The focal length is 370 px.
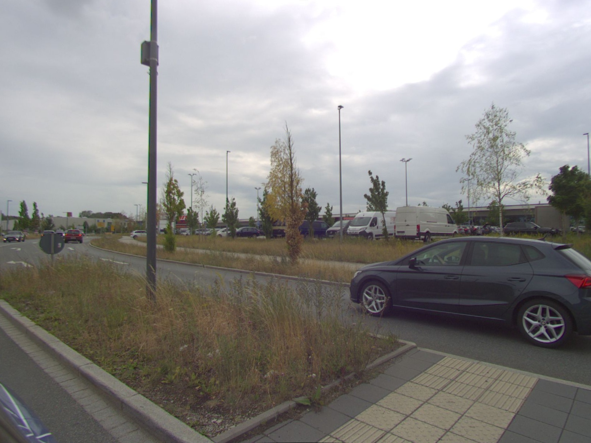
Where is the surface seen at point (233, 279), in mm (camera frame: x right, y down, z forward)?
(-1977, 1815, 11919)

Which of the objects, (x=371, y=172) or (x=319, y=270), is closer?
(x=319, y=270)

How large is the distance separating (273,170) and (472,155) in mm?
12355

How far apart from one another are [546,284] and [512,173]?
12.8 m

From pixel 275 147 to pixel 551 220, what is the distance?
96.1 feet

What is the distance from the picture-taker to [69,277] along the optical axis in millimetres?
8773

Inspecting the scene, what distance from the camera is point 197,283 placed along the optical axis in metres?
10.7

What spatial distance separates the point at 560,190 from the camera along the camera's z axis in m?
27.4

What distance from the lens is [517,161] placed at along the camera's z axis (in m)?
15.0

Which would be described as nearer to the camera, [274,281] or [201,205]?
[274,281]

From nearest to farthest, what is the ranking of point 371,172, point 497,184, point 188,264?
point 497,184, point 188,264, point 371,172

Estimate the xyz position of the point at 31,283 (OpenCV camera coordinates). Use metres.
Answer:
(-6.23, 1.43, 8.90)

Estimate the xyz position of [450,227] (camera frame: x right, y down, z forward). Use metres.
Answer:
(11.73, 0.42, 27.51)

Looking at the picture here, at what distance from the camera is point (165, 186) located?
2209cm

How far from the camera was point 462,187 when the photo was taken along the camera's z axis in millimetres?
16867

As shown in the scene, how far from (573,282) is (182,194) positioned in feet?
66.8

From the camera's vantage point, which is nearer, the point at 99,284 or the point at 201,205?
the point at 99,284

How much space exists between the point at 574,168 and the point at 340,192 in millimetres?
17446

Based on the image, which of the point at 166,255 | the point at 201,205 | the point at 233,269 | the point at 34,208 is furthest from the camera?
the point at 34,208

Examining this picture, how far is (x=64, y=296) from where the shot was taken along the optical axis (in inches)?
292

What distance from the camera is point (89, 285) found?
8105 mm

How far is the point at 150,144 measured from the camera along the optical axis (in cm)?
590

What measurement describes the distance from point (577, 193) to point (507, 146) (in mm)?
15348
